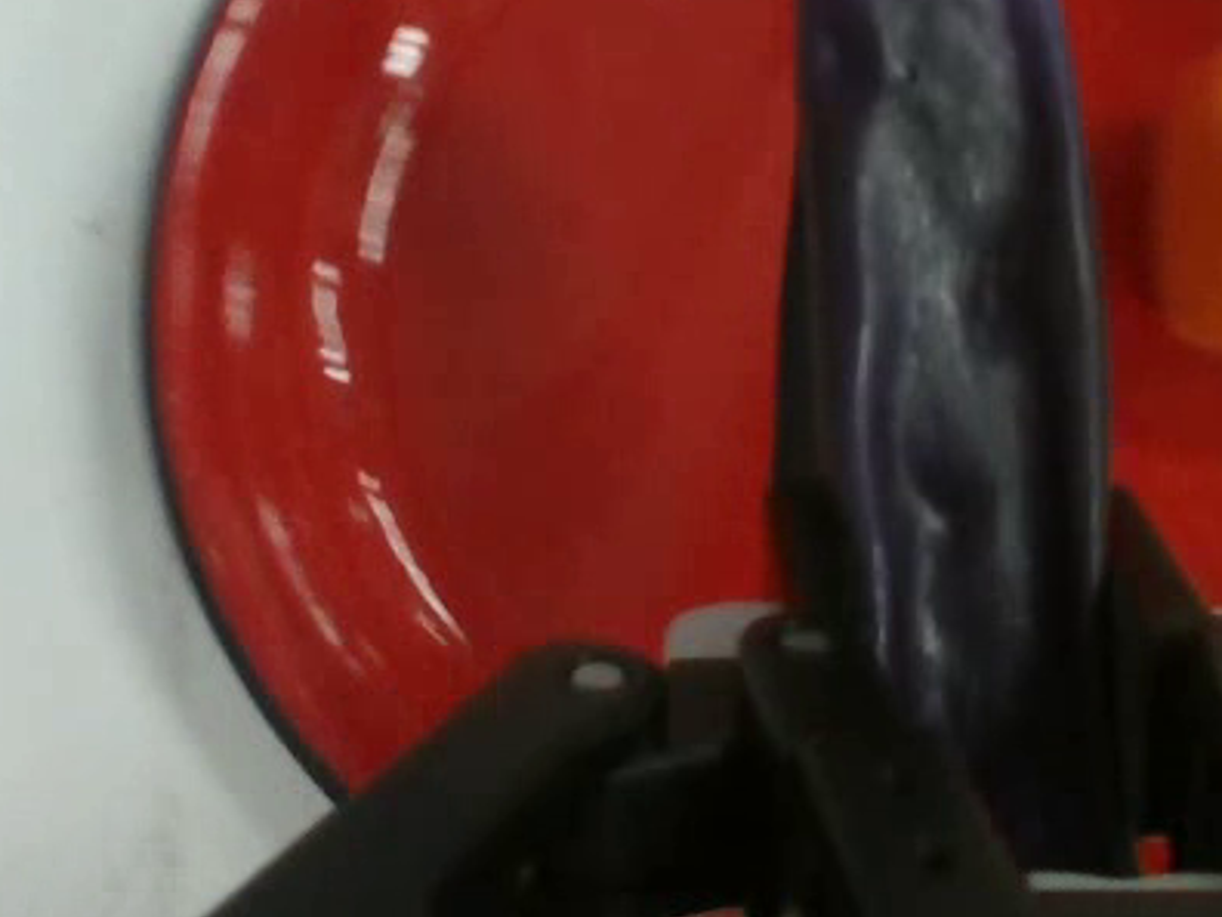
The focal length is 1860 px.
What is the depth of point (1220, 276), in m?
0.28
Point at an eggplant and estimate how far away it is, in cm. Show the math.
Location: (942, 319)
Edges: (797, 192), (1087, 184)
Apparent size = √((1087 − 797)² + (192 − 184)²) = 290 px
Real size ≈ 2.6 cm
Depth = focal length × real size / apparent size = 1860 × 2.6 / 290 = 16.7 cm
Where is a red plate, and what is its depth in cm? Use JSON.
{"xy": [476, 174], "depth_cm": 33.3}
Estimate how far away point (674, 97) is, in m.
0.34
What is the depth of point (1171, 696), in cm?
14.4
